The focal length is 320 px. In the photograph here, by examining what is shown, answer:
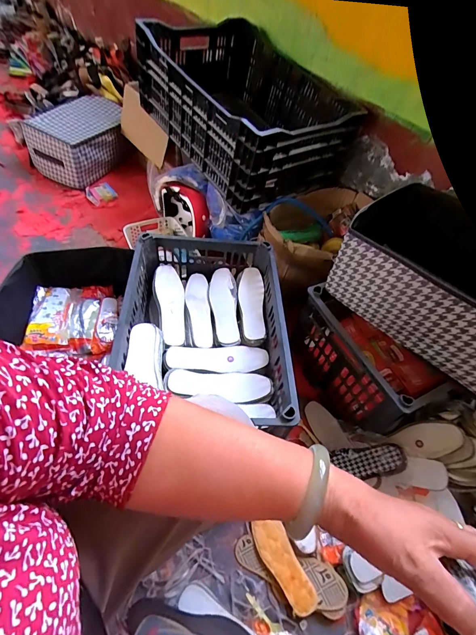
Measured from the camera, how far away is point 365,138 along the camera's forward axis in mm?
980

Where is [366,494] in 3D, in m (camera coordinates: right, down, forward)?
(0.098, 0.136, 0.247)

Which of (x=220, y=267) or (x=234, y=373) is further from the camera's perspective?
(x=220, y=267)

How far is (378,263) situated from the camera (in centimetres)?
63.0

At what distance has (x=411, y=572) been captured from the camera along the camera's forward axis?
20.5 cm

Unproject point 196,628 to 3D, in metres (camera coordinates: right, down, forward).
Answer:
(-0.074, 0.561, 0.584)

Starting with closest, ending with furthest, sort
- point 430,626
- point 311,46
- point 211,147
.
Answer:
1. point 430,626
2. point 211,147
3. point 311,46

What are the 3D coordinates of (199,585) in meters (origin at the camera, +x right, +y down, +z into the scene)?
(-0.074, 0.521, 0.629)

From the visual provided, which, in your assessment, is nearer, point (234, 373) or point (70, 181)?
point (234, 373)

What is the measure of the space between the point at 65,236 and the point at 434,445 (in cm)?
129.6

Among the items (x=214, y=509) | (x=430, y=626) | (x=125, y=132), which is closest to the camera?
(x=214, y=509)

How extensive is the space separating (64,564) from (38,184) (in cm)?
164.2

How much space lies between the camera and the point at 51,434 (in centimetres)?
21.6

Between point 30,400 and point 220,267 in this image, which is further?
point 220,267

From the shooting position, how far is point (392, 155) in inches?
36.90

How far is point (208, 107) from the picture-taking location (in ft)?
2.621

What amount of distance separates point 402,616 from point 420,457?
0.300m

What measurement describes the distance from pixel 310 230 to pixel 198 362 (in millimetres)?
585

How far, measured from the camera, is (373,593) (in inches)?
25.41

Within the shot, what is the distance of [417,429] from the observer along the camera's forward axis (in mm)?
700

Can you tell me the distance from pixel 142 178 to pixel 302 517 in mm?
1504

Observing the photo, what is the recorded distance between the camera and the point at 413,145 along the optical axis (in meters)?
0.887

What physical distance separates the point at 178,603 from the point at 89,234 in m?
1.130
